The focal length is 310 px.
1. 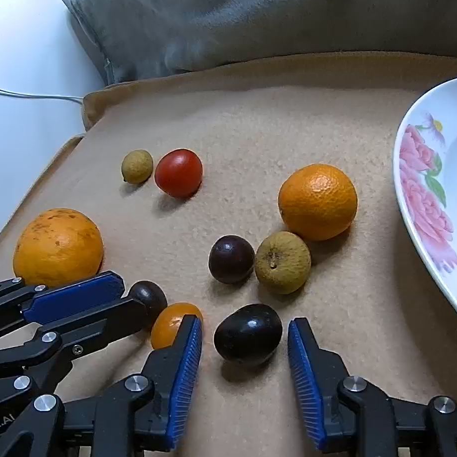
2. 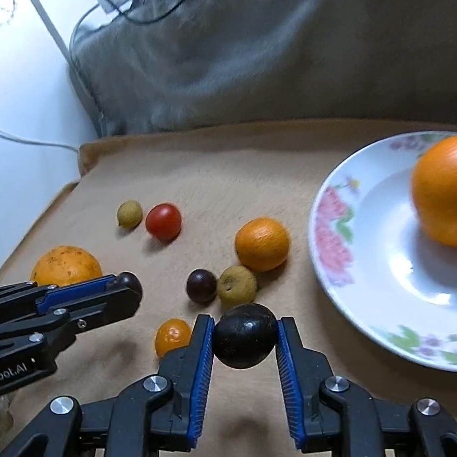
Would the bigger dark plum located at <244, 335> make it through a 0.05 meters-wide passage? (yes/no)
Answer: Yes.
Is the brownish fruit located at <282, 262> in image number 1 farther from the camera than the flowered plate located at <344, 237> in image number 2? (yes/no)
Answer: No.
